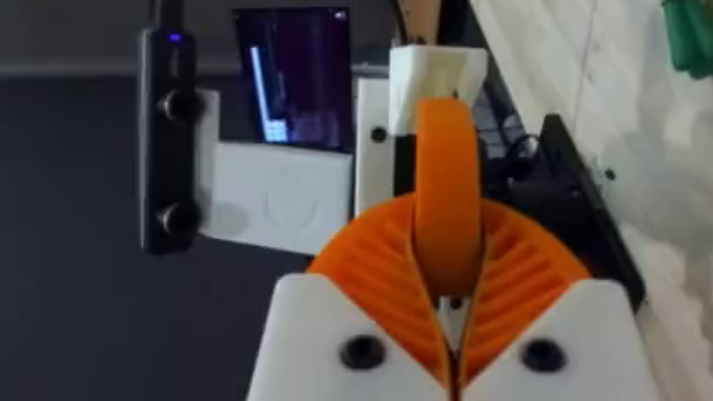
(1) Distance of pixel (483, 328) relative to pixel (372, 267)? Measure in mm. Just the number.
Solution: 35
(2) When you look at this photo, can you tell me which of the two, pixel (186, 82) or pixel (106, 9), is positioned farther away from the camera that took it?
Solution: pixel (106, 9)
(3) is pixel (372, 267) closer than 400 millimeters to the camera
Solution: yes
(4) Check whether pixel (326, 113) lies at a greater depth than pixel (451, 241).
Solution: yes
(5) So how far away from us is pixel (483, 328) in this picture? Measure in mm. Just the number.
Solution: 155
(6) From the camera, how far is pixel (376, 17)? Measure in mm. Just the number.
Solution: 3159
